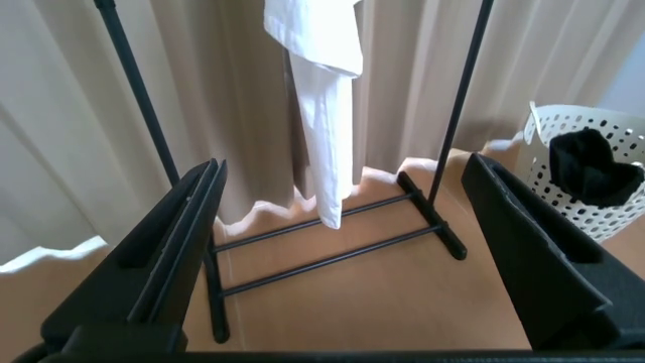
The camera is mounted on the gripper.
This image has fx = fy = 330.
depth to point (550, 118) - 110.1 centimeters
measured depth of point (213, 275) - 99.0 centimeters
measured depth of point (32, 48) - 68.4 centimeters
distance camera to point (65, 81) - 74.2 centimeters
point (56, 258) depth - 109.2 centimeters
point (478, 343) distance to camera - 84.3 centimeters
distance point (213, 275) to point (478, 343) - 75.8 centimeters
point (28, 31) depth (from camera) - 66.3 centimeters
